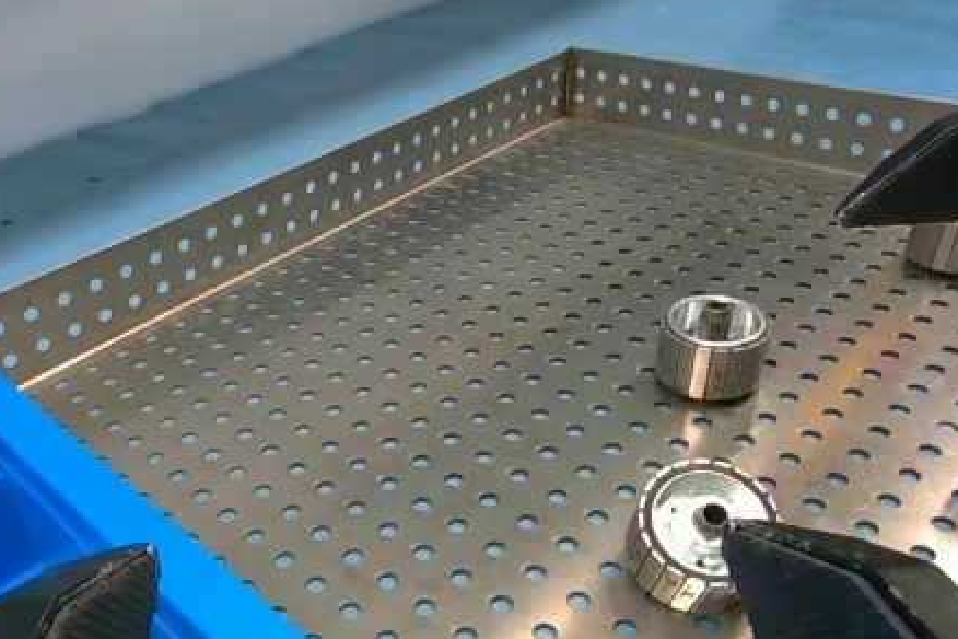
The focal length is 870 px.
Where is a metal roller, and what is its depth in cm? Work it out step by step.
Pixel: (714, 340)
Opposite edges: (659, 347), (766, 347)
Span in pixels = 766 - 659 = 107 px
Physical span ≈ 3.5 cm
Distance from the camera = focal length * physical span / span in pixels = 870 * 3.5 / 107 = 28.5 cm
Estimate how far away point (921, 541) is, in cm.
24.6
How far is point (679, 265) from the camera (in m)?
0.378
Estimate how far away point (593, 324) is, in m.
0.350
